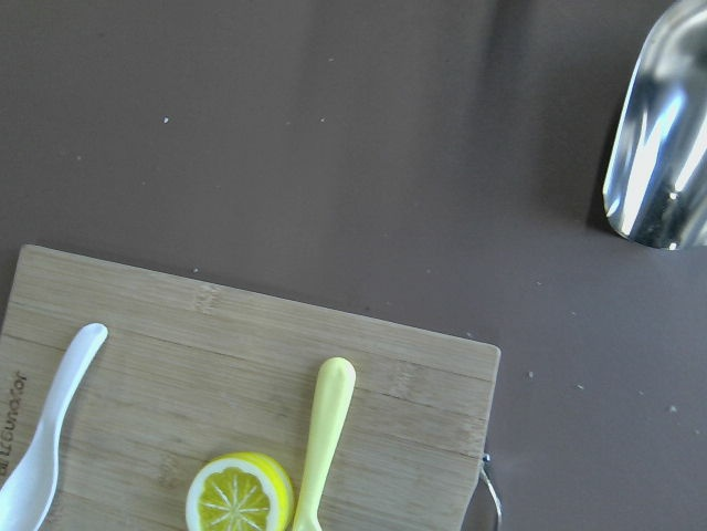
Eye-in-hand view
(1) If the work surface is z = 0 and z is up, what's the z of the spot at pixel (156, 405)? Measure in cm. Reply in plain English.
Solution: Relative to the work surface, the height of the spot at pixel (156, 405) is 1.8 cm.
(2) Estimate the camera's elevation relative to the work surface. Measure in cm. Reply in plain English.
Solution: The lens's height over the work surface is 32.9 cm.
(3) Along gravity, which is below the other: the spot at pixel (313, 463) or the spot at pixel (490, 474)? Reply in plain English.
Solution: Of the spot at pixel (313, 463) and the spot at pixel (490, 474), the spot at pixel (490, 474) is lower.
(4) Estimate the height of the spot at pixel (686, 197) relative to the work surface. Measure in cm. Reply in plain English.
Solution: Relative to the work surface, the height of the spot at pixel (686, 197) is 1.8 cm.
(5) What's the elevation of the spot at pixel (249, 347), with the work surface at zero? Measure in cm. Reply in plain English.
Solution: The spot at pixel (249, 347) is 1.7 cm above the work surface.
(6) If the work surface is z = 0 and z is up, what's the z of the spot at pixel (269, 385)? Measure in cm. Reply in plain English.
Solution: Relative to the work surface, the height of the spot at pixel (269, 385) is 1.7 cm.
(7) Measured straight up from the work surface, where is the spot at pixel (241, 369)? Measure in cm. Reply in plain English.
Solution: Measured up from the work surface, the spot at pixel (241, 369) is at 1.8 cm.
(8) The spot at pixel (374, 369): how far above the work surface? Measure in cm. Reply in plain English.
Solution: The spot at pixel (374, 369) is 1.7 cm above the work surface.
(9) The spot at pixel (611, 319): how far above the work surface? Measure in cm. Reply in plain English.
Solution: The spot at pixel (611, 319) is 0.0 cm above the work surface.
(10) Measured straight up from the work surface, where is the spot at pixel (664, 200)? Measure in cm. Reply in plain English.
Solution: Relative to the work surface, the height of the spot at pixel (664, 200) is 1.6 cm.
